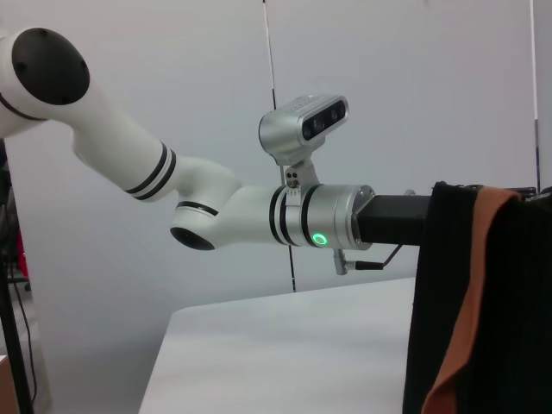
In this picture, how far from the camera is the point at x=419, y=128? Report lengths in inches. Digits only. 32.0
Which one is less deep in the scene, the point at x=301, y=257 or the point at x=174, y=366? point at x=174, y=366
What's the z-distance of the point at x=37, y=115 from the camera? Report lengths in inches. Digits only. 16.9
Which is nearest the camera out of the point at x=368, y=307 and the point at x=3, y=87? point at x=3, y=87
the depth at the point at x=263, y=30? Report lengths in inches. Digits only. 30.2
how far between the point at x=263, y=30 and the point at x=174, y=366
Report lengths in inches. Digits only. 18.9
